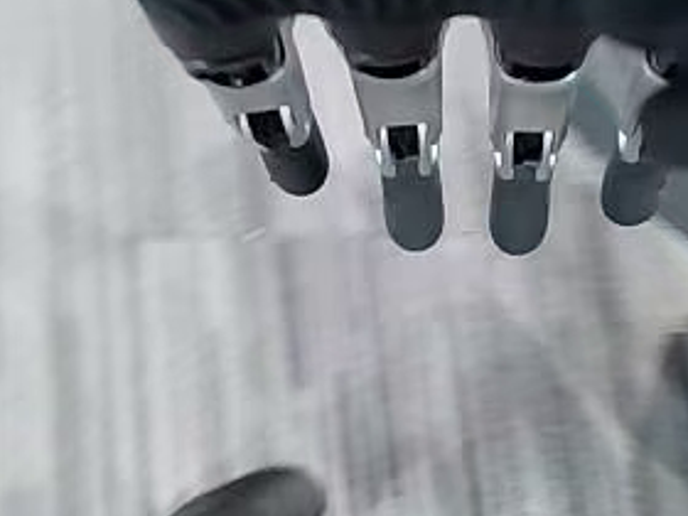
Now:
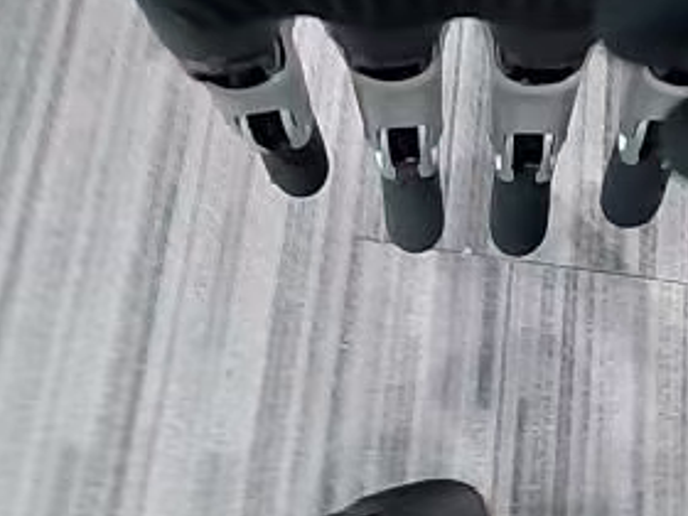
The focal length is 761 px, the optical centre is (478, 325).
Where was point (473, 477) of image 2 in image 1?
[302, 459]
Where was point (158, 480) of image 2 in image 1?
out of view
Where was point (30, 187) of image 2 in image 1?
out of view
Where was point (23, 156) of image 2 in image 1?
out of view
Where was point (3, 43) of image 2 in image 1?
out of view
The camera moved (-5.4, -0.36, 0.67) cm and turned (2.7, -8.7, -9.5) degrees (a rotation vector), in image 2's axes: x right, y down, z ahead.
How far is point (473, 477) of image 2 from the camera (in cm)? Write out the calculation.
Same point in image 1: (302, 459)
Lens distortion: small
Without the rotation = (302, 459) rotated by (-2.7, 8.7, 9.5) degrees = (397, 471)
Shift in x = 397 - 473 = -76 px
Pixels from centre = 397 - 478 = -81 px
Depth = (focal length · move right - pixels from centre · move ahead) / shift = (761 · (-5.4) - (-81) · 0.67) / (-76) = (-4109.4 - (-54.27)) / (-76) = -4055.13 / (-76) = 53.4 cm
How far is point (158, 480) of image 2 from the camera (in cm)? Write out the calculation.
Same point in image 1: out of view, so can't triangulate
Estimated depth ≈ 48.9 cm
